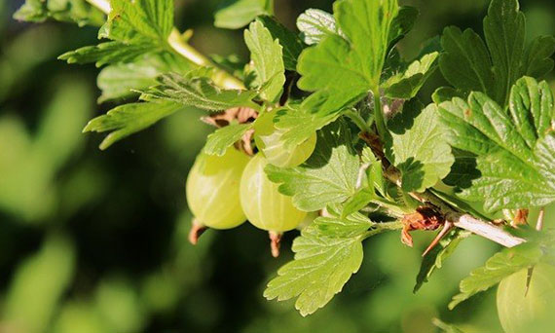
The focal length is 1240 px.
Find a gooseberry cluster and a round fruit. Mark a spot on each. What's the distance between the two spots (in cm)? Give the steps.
Gooseberry cluster: pixel (246, 186), depth ≈ 29.4 cm
Round fruit: pixel (216, 189), depth ≈ 31.1 cm
Offset in the image plane ≈ 0.8 cm
Depth offset = 31.1 - 29.4 = 1.7 cm
Straight-line distance = √(offset in the image plane² + depth offset²) = √(0.8² + 1.7²) = 1.9 cm
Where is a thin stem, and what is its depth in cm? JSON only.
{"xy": [486, 230], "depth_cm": 26.2}
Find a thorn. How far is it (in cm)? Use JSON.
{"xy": [438, 237], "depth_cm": 26.8}
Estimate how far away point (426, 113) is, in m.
0.267
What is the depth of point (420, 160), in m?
0.262
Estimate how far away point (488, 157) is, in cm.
26.0
